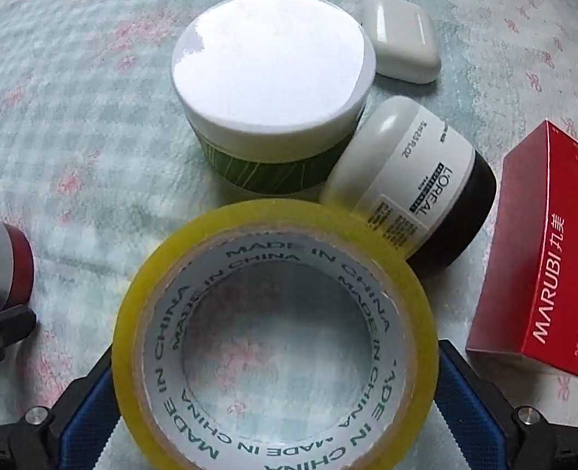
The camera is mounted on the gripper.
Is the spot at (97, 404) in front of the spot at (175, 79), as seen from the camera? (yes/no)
yes

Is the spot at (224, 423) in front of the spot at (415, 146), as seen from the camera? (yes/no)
no

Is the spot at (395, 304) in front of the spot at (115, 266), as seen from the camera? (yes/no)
yes

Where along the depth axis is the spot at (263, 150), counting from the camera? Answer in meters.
approximately 0.100 metres

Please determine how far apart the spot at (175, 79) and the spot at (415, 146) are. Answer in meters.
approximately 0.077 metres

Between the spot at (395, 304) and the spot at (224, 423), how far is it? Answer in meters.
approximately 0.079 metres

